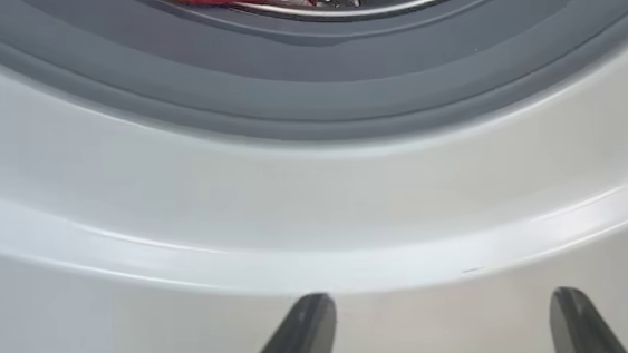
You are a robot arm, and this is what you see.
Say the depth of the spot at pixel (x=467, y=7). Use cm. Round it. Around 23 cm.
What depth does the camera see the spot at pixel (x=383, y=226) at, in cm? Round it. Around 27 cm.
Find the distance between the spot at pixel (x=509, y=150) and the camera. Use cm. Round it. Around 23 cm.
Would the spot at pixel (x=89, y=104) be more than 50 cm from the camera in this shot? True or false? False.
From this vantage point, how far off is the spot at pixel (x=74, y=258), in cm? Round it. Around 27 cm.
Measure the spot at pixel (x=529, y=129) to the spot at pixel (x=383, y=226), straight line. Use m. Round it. Around 0.08 m.
